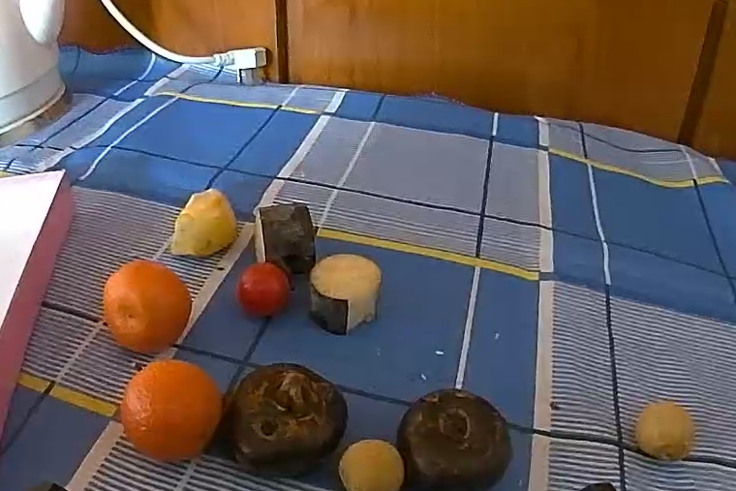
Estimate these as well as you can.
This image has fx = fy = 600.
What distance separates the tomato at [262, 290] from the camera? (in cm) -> 28.4
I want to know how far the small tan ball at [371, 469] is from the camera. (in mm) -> 208
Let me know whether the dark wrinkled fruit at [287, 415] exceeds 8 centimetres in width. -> No
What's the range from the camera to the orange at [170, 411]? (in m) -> 0.211
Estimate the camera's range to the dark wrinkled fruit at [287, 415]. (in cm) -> 22.1
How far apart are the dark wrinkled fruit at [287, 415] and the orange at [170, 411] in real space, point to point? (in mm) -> 43
